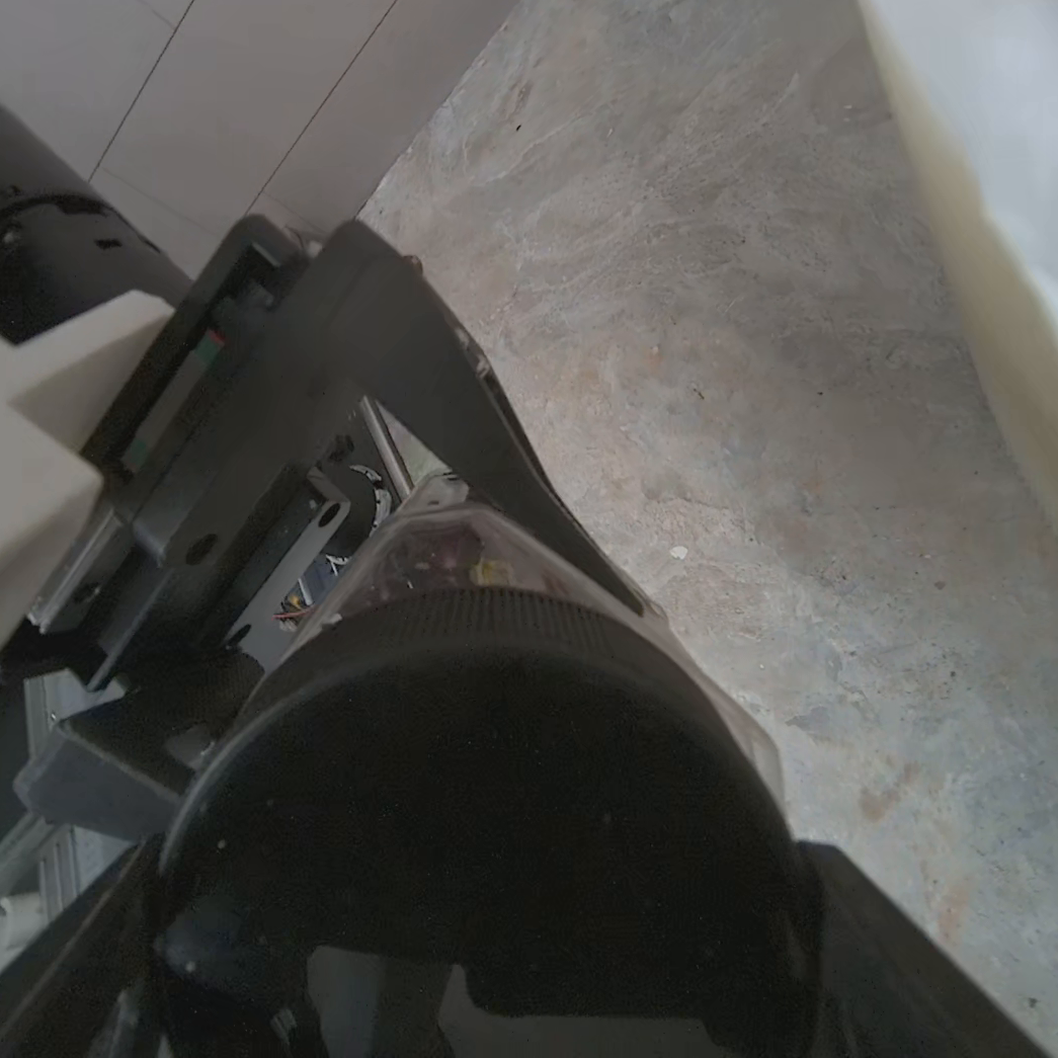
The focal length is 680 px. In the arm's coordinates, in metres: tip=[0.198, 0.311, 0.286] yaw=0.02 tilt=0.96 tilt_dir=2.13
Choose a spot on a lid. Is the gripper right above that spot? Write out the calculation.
Lid: at (483, 792)
Going straight down, the gripper lands at: (483, 876)
Offset right in the image ≈ 0.012 m
Offset up in the image ≈ 0.012 m
Image right, in the arm's axes = (cos(yaw), sin(yaw)) = (cos(0.02), sin(0.02)) = (1.000, 0.020)
Image up, in the arm's axes = (-sin(yaw), cos(yaw)) = (-0.020, 1.000)
Move = offset right * image right + offset up * image up = 0.012 * (1.000, 0.020) + 0.012 * (-0.020, 1.000) = (0.012, 0.012) m
Target = tip + move = (0.198, 0.311) + (0.012, 0.012) = (0.210, 0.323) m
Distance to move = sqrt(0.012^2 + 0.012^2) = 0.017 m
Lined up (within 0.02 m)? 0.017 < 0.02, so yes
